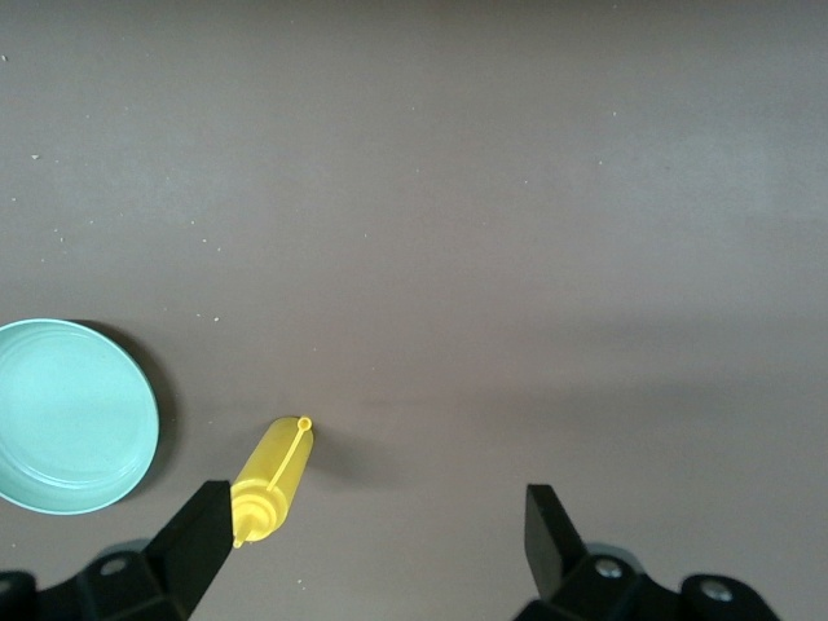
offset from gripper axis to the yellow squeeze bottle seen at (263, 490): left by 0.100 m / down by 0.094 m
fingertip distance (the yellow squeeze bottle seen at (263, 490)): 0.237 m
